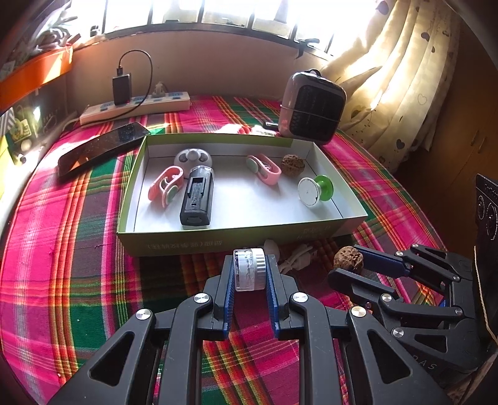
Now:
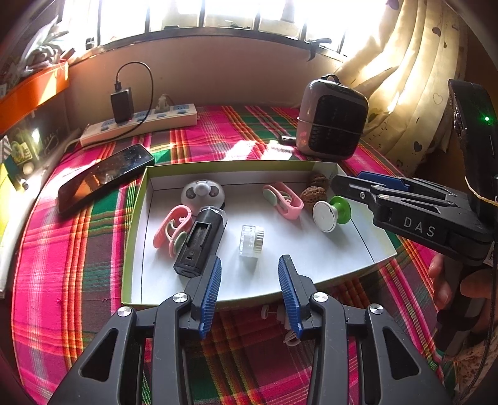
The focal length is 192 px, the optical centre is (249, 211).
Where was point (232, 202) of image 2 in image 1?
[218, 168]
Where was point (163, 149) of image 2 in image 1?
[158, 128]
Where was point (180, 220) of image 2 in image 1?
[173, 176]
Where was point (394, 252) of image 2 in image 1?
[366, 216]
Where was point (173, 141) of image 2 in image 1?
[167, 122]
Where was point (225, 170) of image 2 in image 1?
[214, 141]
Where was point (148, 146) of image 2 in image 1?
[144, 125]
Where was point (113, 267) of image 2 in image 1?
[108, 218]
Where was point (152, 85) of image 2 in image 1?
[151, 72]
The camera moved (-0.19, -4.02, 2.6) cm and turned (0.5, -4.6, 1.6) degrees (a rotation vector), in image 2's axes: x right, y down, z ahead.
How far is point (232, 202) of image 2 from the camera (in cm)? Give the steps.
Same point in image 1: (218, 168)
Lens distortion: small
With the camera's turn undone = (218, 168) rotated by (-0.5, 4.6, -1.6) degrees = (233, 171)
Disparity in y = 171 - 202 = -31 px
Pixels from centre = 171 - 211 = -40 px
Depth = (focal length × move down - pixels from centre × move ahead) / disparity = (192 × (-4.02) - (-40) × 2.6) / (-31) = (-771.84 - (-104)) / (-31) = -667.84 / (-31) = 21.5 cm
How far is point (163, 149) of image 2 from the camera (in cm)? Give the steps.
Same point in image 1: (158, 128)
Lens distortion: too large to triangulate
Depth by eye ≈ 27.0 cm
